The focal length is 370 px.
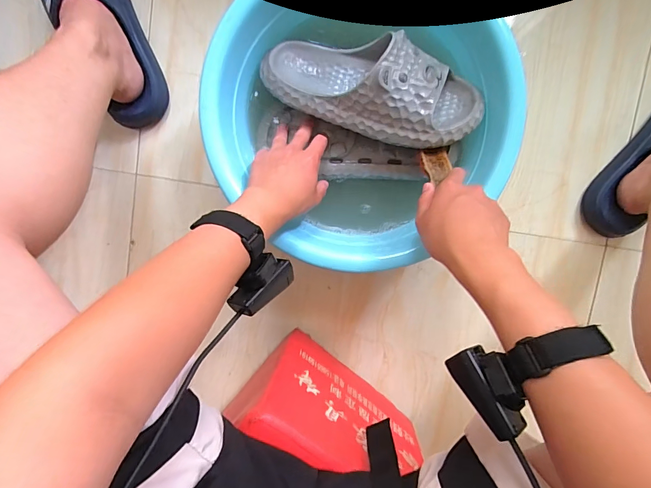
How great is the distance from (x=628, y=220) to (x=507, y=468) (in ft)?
1.592

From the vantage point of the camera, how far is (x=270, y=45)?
503 millimetres

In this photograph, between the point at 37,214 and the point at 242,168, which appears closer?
the point at 37,214

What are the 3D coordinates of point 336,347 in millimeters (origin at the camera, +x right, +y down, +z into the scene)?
(21, 184, 655)

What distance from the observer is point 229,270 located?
324 mm

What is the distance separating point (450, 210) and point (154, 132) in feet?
1.680

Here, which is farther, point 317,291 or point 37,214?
point 317,291

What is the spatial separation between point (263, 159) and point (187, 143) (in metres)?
0.239

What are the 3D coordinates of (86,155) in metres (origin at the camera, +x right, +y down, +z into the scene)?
(-0.258, -0.097, 0.408)

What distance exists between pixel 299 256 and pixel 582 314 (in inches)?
20.32

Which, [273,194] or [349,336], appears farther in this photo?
[349,336]

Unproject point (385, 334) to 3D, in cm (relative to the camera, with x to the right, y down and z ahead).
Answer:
(10.6, 15.8, 64.9)

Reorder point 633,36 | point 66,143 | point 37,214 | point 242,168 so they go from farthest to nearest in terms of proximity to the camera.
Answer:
point 633,36 → point 242,168 → point 66,143 → point 37,214

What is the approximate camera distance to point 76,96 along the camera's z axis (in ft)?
1.379

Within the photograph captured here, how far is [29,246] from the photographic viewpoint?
12.16 inches

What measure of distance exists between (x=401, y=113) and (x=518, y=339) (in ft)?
0.969

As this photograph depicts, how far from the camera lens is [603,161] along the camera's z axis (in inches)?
23.75

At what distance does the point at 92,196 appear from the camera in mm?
642

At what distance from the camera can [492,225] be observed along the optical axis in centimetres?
35.5

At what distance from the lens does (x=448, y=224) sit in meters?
0.356

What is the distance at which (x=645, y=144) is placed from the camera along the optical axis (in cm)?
56.9

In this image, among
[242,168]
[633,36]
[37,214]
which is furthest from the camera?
[633,36]

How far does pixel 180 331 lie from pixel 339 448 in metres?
0.269
